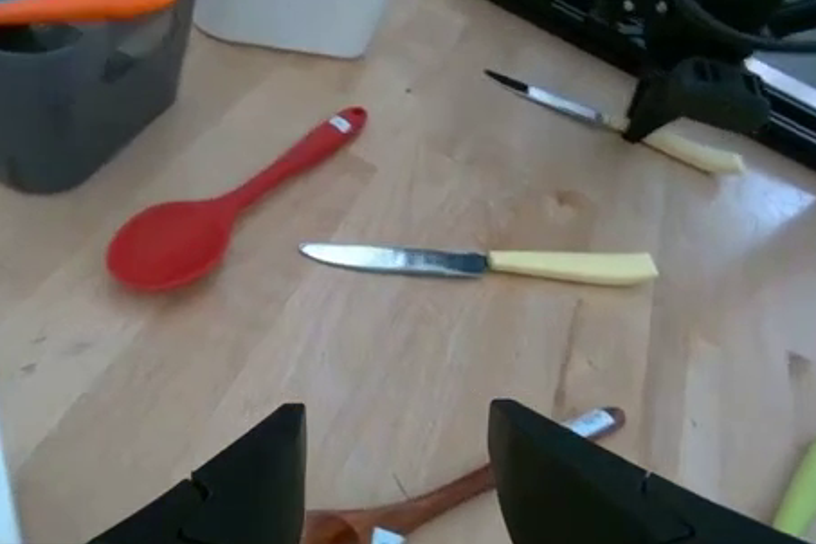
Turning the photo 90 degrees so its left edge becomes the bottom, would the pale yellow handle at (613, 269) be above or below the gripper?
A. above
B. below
A.
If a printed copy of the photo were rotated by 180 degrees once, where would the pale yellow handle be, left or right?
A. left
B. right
A.
